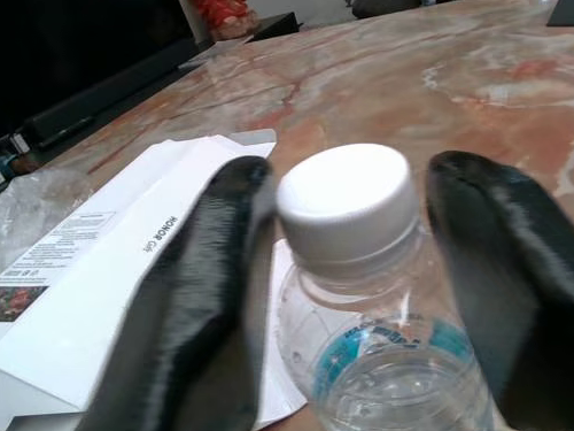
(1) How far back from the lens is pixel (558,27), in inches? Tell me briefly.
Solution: In this image, the depth of pixel (558,27) is roughly 19.7 inches.
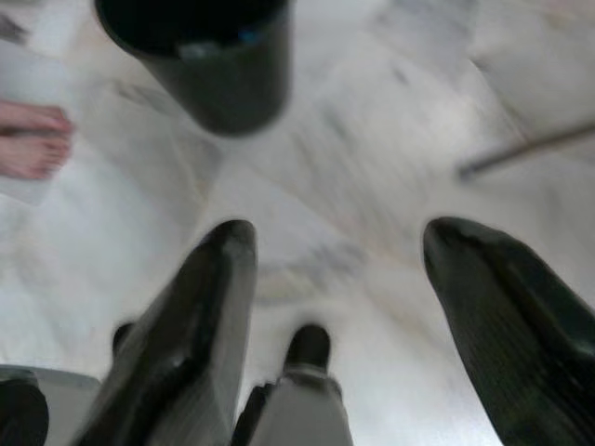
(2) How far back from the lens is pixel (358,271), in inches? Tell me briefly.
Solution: In this image, the depth of pixel (358,271) is roughly 27.1 inches.
